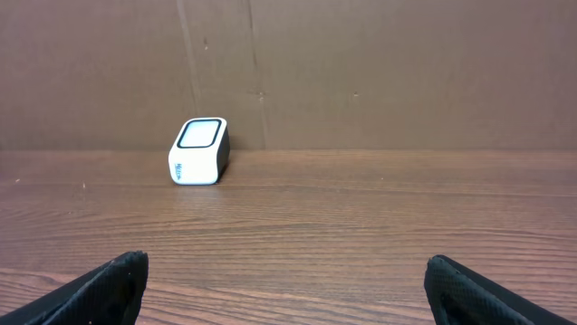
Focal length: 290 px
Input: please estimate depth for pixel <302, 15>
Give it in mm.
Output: 538 millimetres
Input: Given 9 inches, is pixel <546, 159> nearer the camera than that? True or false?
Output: false
